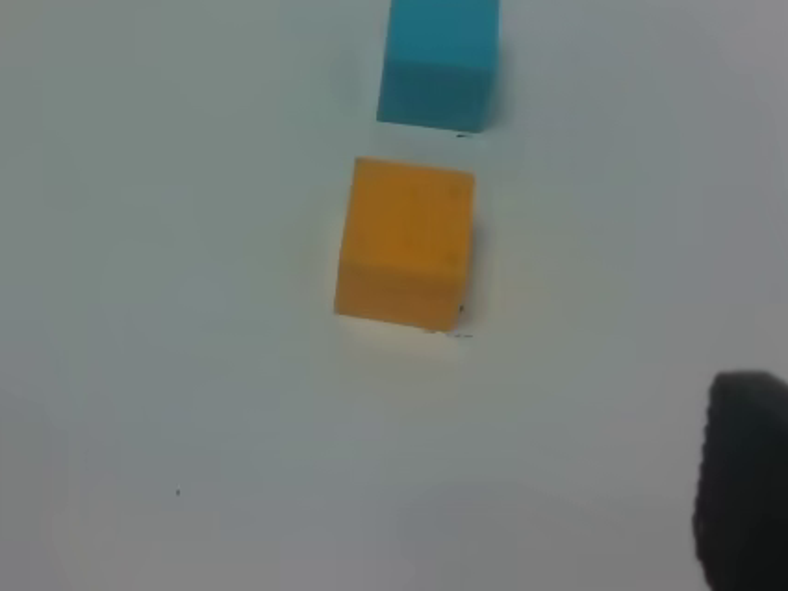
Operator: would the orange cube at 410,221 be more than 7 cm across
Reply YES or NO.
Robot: NO.
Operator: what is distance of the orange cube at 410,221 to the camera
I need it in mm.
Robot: 354 mm.
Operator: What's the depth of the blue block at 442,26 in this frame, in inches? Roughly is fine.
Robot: 16 in.
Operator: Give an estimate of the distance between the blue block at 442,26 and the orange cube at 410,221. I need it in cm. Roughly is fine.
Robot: 8 cm.
